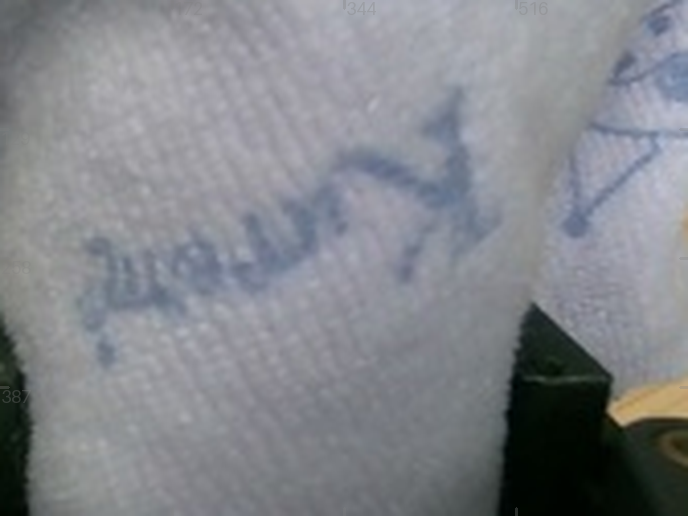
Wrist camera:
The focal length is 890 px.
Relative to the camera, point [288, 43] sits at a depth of 6.2 centimetres.
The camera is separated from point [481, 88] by 7.0 centimetres.
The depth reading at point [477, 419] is 7.6 centimetres.
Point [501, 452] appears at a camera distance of 8.1 centimetres.
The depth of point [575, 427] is 8.2 centimetres.
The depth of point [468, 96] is 6.9 centimetres.
